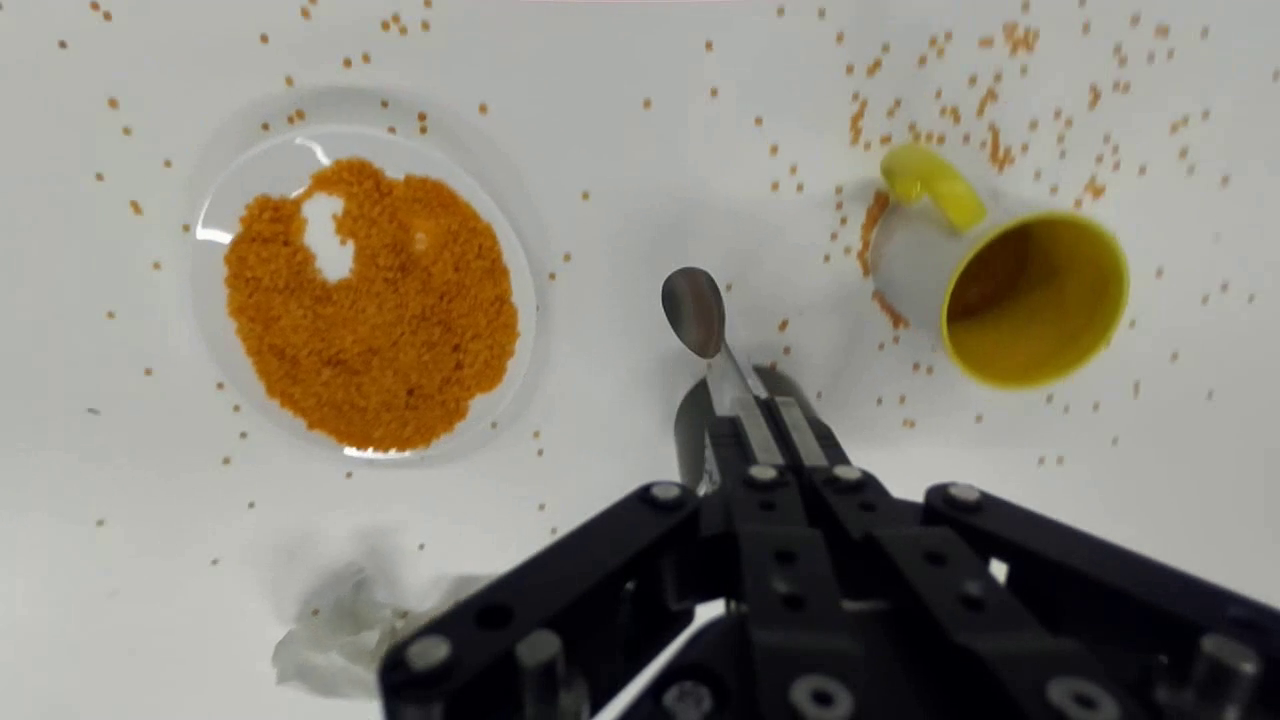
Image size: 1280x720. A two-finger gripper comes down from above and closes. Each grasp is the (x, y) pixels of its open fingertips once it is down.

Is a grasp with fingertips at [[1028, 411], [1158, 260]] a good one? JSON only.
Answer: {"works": false, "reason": "slips"}

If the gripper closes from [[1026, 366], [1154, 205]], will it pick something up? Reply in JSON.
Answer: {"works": false, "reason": "finger_hits_object"}

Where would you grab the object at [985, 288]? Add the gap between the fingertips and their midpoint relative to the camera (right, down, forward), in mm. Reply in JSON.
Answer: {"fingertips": [[924, 357], [1033, 188]], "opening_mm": 90, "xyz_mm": [165, -39, 325]}

